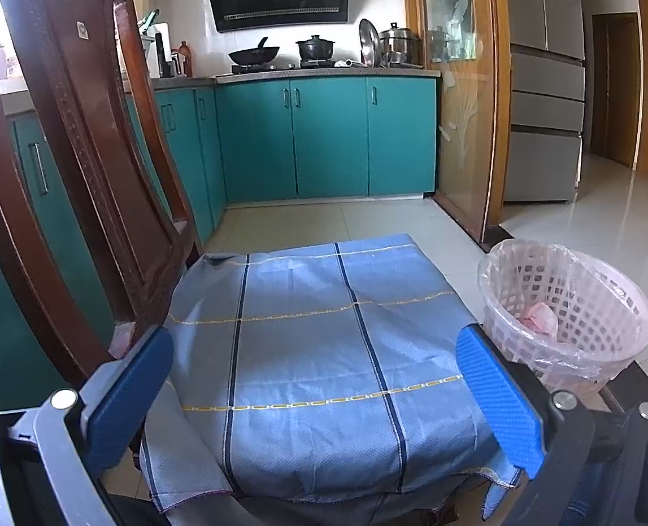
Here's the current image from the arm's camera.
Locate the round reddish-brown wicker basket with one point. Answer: No round reddish-brown wicker basket in view, so I can't say.
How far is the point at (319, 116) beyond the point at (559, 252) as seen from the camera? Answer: Looks like 1.328 meters.
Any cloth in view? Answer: yes
